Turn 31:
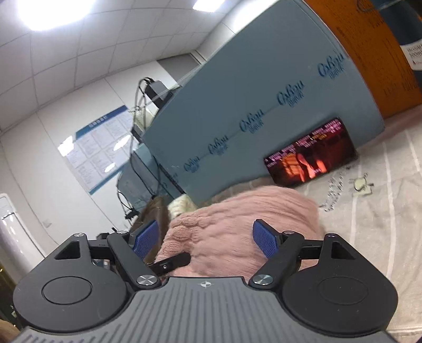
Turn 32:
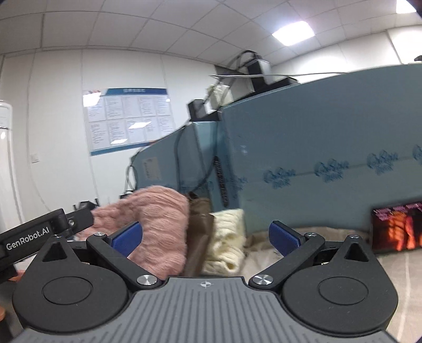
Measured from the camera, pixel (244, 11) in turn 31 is two hundred seventy-eight centimetres away.
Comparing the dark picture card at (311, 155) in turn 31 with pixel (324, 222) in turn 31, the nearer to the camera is pixel (324, 222) in turn 31.
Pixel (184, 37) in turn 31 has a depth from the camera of three hundred ten centimetres.
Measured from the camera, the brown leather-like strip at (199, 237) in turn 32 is twenty-nine centimetres away.
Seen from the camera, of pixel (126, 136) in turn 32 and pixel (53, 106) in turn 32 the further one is pixel (126, 136) in turn 32.
